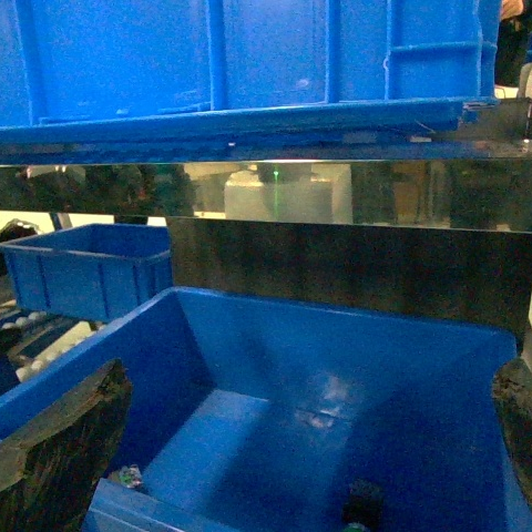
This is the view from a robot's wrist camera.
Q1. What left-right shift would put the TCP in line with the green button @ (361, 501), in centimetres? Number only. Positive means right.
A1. 8.2

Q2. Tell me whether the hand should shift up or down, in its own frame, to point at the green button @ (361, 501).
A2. down

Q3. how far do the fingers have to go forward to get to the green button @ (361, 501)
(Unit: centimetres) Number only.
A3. 19.9

